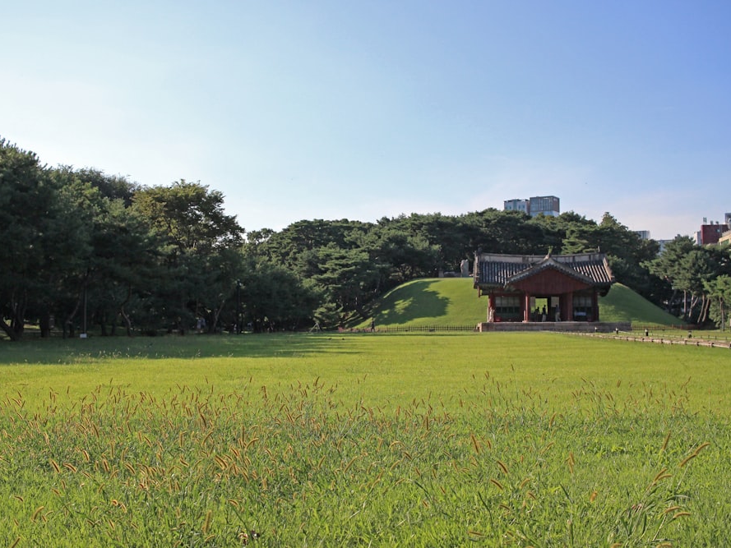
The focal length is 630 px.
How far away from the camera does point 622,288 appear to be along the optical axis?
204ft

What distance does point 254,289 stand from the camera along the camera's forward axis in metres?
47.4

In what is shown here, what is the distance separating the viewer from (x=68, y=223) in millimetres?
25989

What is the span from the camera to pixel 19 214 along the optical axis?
80.9 ft

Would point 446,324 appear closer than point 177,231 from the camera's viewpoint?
No

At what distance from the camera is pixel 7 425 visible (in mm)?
6823

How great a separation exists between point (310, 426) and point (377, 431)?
0.70 m

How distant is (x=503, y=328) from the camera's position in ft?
148

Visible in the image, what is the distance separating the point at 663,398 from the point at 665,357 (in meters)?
9.06

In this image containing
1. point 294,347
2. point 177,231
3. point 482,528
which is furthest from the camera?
point 177,231

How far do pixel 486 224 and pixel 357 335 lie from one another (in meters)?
43.3

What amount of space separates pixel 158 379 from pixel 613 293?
56.0m

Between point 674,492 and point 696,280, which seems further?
point 696,280

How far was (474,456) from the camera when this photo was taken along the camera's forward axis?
18.0ft

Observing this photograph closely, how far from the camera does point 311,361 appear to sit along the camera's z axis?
16.0 meters

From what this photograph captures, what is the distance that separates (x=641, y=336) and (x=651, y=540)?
3050cm

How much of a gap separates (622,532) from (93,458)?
169 inches

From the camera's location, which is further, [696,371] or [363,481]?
[696,371]

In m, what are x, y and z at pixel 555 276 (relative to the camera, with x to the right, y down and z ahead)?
(14.03, 0.18, 46.86)

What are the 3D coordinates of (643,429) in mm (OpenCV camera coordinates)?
(3016, 1688, 6902)

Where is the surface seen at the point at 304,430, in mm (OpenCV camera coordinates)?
(-611, 1574, 6315)

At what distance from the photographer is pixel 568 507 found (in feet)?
14.2

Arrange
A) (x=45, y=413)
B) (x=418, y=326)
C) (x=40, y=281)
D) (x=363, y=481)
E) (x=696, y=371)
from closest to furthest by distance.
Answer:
(x=363, y=481) < (x=45, y=413) < (x=696, y=371) < (x=40, y=281) < (x=418, y=326)
